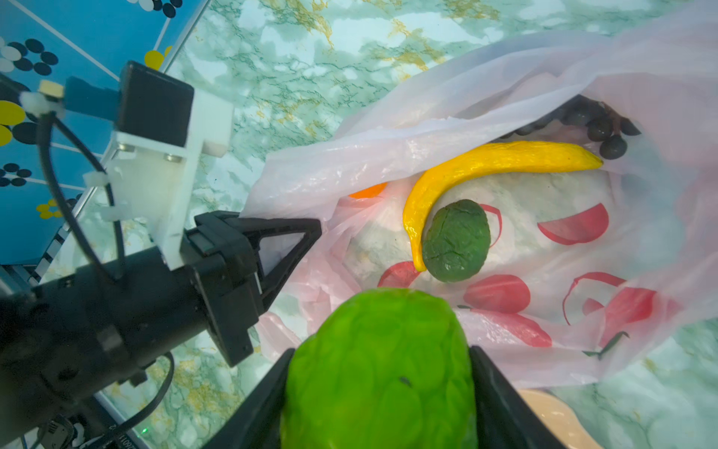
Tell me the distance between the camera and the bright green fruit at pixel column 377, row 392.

6.3 cm

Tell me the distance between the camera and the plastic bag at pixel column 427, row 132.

13.8 cm

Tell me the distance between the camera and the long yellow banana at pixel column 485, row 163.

23.3 cm

